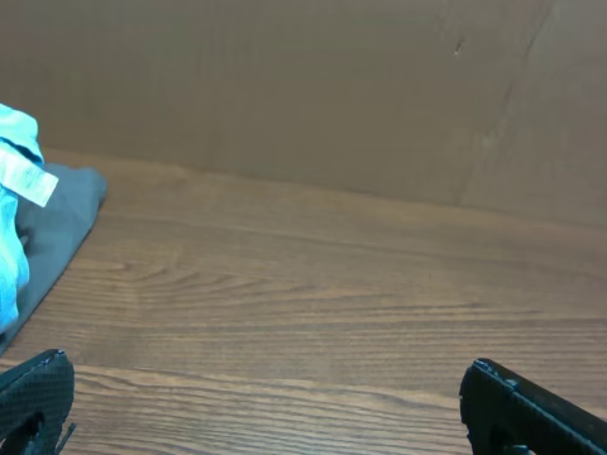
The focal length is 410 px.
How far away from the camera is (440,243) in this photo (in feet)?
1.825

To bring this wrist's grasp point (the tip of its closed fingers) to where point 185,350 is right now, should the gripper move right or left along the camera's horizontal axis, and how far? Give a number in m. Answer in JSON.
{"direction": "left", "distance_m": 0.082}

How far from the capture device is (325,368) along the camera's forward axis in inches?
12.75

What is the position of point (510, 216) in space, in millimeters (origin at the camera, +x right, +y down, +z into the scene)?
(332, -17, 689)

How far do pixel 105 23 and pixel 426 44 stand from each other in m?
0.403

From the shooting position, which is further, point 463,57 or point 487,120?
point 487,120

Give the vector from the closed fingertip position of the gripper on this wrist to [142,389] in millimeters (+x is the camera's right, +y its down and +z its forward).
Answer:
(-101, 76, 174)

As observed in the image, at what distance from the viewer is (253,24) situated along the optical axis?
19.69 inches

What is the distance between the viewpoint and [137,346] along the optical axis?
0.298 metres

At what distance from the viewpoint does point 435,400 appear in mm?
322

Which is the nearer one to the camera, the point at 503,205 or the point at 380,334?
the point at 380,334

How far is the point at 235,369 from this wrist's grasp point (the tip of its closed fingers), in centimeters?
22.3

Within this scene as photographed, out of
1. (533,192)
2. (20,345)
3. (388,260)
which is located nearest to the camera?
(20,345)

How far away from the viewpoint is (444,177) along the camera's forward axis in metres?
0.652

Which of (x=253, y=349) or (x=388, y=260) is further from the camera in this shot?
(x=388, y=260)

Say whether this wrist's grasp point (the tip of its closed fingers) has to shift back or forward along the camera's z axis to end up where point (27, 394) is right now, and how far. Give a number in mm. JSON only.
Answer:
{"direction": "back", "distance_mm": 21}

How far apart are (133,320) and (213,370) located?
3.16 inches

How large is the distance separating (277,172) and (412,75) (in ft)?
0.746

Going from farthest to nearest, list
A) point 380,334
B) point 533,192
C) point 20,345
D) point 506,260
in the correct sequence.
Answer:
point 533,192
point 506,260
point 380,334
point 20,345

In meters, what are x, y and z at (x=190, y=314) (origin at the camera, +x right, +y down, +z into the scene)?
(-0.096, 0.073, 0.340)

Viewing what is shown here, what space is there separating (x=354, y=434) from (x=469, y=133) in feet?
1.586

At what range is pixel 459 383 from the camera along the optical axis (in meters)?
0.343

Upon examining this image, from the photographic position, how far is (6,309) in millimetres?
251

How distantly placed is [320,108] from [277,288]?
0.938ft

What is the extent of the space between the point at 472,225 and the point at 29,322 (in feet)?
1.866

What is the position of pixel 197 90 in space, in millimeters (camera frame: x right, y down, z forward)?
(-141, -182, 535)

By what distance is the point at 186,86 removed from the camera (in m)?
0.530
